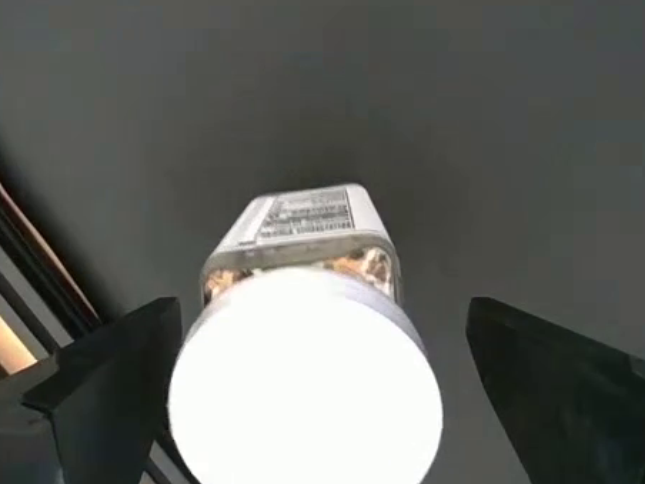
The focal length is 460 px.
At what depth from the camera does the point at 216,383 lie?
7.1cm

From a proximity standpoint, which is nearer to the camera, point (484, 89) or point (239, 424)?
point (239, 424)

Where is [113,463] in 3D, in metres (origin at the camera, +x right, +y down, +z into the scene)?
(-0.034, 0.036, 0.072)

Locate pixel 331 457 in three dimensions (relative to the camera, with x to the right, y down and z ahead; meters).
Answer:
(0.001, 0.034, 0.074)

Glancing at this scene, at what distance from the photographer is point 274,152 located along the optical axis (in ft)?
0.546

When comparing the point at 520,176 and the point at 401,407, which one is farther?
the point at 520,176

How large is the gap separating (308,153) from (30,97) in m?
0.104

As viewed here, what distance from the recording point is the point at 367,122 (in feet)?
0.537

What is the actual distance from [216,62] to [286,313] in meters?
0.119

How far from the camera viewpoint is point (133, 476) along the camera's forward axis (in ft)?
0.263

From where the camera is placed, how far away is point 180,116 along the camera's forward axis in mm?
162

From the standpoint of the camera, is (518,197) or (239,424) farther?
(518,197)

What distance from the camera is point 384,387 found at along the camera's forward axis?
7.2 cm

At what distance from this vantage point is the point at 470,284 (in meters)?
0.181

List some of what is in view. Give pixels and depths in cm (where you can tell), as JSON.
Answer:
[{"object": "white cap", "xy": [306, 406], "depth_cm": 7.2}, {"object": "small clear jar", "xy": [306, 269]}]

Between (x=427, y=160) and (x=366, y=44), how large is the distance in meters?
0.045

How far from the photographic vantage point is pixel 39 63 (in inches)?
6.17

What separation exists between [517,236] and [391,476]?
0.124 m
